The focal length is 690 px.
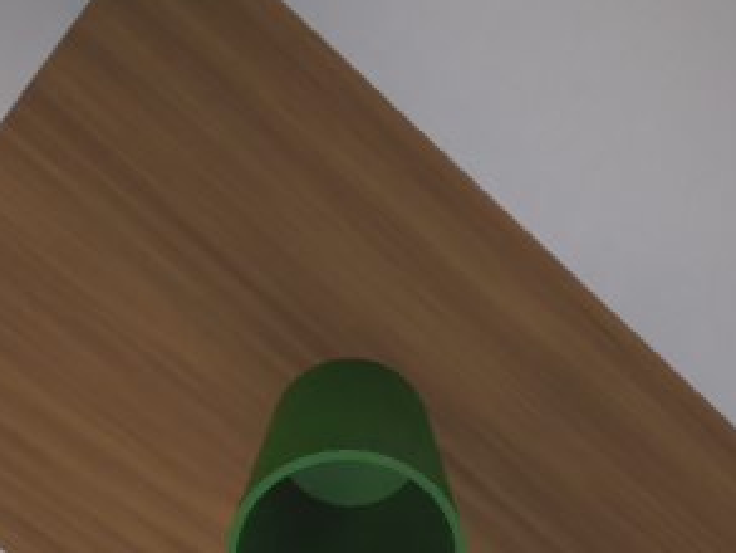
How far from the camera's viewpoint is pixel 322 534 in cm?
28.0

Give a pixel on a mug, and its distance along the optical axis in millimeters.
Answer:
(347, 521), 296 millimeters

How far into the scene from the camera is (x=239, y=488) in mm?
313

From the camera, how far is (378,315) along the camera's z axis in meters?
0.304

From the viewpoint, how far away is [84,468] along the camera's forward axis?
12.25 inches

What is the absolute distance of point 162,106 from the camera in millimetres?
293

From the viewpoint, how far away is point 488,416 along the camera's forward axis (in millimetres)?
311

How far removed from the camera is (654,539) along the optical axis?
319 millimetres

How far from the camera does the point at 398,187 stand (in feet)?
0.976
